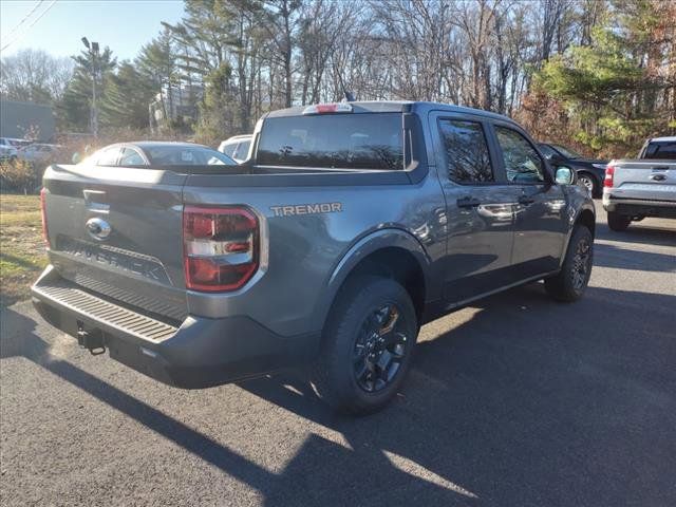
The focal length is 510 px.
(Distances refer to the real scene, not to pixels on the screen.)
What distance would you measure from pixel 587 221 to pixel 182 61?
4534cm

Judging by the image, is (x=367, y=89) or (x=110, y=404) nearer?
(x=110, y=404)

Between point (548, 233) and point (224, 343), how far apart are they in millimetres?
3475

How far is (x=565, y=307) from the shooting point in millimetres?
5289

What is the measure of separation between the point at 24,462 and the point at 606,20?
78.2 feet

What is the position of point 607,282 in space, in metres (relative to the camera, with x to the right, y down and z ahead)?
(3.38, 0.36, 6.39)

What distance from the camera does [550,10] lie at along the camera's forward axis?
2658cm

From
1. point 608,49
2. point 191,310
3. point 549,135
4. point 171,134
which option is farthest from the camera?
point 171,134

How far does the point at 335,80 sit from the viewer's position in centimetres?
3048

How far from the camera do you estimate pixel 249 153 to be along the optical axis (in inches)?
177

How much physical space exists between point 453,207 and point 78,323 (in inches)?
95.3

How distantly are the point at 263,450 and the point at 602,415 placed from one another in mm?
2073

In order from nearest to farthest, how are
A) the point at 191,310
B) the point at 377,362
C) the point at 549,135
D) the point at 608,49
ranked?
the point at 191,310, the point at 377,362, the point at 608,49, the point at 549,135

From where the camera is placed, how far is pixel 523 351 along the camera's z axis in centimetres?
415

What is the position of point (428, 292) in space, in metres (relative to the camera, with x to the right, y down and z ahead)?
(0.61, 0.26, 3.43)

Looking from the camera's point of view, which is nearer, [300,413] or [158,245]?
[158,245]

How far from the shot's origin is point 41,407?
127 inches

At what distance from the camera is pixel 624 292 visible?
5.95 metres

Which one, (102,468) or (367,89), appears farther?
(367,89)

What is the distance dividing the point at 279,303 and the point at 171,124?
4779 centimetres

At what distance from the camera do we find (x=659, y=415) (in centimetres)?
315

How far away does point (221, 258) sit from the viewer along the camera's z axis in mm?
2281

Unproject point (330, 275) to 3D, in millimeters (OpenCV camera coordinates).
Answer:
(-41, 113, 2658)
